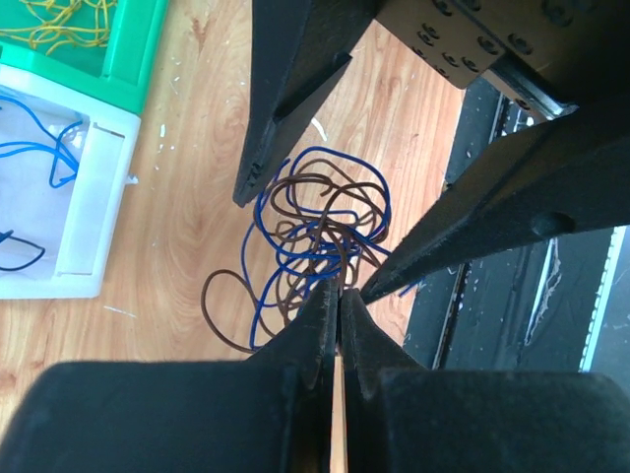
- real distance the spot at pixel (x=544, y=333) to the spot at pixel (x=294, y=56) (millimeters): 331
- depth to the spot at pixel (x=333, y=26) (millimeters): 106
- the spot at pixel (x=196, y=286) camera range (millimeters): 316
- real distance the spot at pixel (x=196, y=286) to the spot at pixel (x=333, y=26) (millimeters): 245
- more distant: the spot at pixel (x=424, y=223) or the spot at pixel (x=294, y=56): spot at pixel (x=424, y=223)
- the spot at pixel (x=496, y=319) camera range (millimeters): 337
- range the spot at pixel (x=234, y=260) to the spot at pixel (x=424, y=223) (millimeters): 207
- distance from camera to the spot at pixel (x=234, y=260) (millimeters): 317
